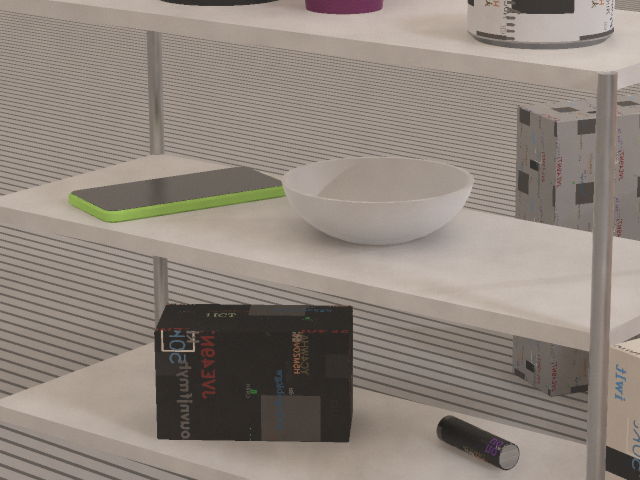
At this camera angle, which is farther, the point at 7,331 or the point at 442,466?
the point at 7,331

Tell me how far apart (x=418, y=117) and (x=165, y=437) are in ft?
3.578

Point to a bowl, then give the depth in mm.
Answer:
(377, 187), 1425 mm

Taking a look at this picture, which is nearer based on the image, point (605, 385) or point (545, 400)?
point (605, 385)

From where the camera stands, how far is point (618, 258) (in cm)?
132.1

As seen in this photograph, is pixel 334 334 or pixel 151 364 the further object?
pixel 151 364

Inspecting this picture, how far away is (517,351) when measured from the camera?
1.582 meters

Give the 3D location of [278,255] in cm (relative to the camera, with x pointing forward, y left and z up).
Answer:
(133.3, 2.6, -1.0)

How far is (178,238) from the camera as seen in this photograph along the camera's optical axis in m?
1.373

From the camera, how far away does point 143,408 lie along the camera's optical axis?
4.901ft

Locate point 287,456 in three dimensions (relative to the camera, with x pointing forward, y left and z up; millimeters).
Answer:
(1403, 21, -143)

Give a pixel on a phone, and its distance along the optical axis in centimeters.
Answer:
(176, 194), 145.0 centimeters

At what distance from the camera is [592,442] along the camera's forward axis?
118.7 cm

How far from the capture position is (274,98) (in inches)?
101.39

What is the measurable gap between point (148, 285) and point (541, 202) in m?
0.432

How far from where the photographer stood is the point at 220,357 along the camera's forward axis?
1.415 meters

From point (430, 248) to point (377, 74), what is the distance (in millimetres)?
1387

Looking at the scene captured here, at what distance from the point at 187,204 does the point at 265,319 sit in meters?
0.094

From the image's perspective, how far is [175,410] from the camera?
1.427 meters
